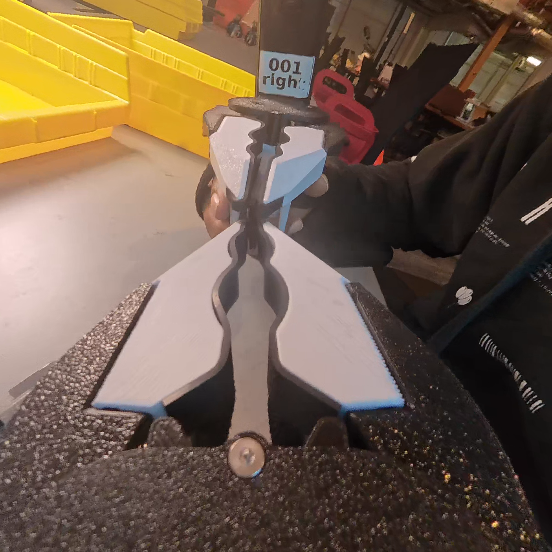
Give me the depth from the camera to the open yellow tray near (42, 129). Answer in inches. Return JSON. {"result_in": 11.0}
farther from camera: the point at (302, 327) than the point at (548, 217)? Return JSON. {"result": false}
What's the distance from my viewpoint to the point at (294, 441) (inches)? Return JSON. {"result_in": 7.9}
